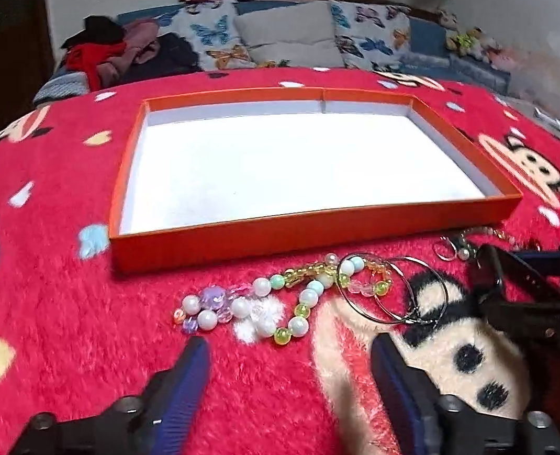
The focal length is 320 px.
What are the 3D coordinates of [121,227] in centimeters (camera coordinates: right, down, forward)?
(-9.3, -0.2, 17.5)

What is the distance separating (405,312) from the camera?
164mm

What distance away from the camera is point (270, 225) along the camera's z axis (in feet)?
0.562

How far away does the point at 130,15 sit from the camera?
1.356 m

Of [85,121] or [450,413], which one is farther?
[85,121]

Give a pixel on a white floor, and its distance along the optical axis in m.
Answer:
(306, 171), 0.251 m

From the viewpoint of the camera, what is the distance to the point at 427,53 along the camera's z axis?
1.948 m

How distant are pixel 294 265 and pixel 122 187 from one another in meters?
0.121

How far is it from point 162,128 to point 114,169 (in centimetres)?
7.1

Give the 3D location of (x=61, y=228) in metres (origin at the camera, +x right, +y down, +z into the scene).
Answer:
(-0.161, -0.003, 0.198)

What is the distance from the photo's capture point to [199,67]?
1.290 m

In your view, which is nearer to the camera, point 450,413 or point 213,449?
point 450,413

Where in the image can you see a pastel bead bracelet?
(268, 300)

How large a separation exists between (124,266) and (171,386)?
0.339 ft

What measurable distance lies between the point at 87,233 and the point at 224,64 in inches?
59.36

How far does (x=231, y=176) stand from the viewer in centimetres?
24.1

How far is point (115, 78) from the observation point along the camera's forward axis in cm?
113.4

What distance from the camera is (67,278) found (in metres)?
0.168

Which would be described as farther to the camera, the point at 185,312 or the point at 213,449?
the point at 185,312
